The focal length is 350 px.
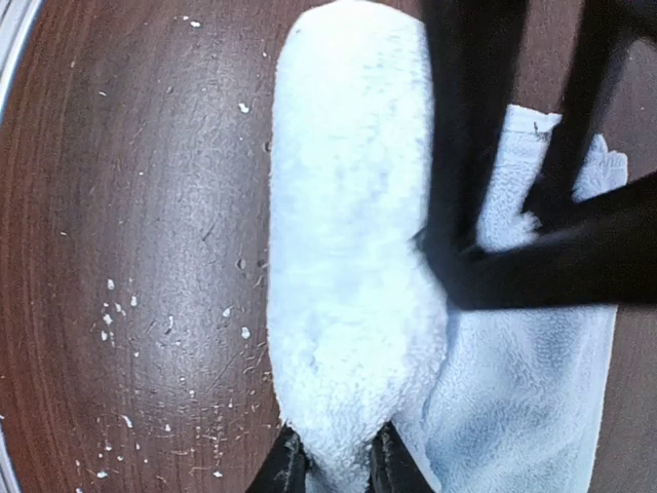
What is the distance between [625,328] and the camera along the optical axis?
116 millimetres

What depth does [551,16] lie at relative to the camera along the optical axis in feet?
0.382

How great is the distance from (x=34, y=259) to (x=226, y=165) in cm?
11.0

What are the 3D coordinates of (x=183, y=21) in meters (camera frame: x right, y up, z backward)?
(-0.066, 0.098, -0.121)

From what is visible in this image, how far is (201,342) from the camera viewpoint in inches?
4.76

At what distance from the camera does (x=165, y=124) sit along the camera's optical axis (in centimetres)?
12.1

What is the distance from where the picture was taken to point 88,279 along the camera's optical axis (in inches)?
4.81

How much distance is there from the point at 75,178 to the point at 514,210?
17.9 cm

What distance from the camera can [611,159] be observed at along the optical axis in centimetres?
11.1

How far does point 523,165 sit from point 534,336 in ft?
0.202

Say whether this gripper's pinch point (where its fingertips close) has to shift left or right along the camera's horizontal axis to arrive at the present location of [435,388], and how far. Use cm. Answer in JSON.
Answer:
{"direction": "right", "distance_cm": 3.2}

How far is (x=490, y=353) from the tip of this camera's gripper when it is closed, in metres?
0.056

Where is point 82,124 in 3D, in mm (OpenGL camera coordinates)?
(-113, 54, -122)

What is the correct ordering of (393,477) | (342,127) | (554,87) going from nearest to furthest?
(393,477) → (342,127) → (554,87)

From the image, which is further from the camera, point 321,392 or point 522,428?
point 522,428

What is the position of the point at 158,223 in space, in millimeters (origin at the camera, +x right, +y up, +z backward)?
(-67, 8, -121)

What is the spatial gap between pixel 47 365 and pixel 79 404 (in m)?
0.026

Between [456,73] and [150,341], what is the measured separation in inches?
5.31

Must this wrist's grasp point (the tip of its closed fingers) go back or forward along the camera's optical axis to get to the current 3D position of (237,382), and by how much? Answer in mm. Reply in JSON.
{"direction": "forward", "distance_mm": 29}

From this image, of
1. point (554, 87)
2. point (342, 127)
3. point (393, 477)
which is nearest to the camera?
point (393, 477)

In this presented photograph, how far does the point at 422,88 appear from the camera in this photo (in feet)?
0.263

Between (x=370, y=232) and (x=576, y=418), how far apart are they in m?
0.115

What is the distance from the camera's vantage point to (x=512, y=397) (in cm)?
10.4

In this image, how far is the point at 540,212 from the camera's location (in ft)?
0.275

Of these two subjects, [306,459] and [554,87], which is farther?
[554,87]

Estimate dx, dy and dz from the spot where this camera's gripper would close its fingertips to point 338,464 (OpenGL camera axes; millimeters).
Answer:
(-1, 3, 21)
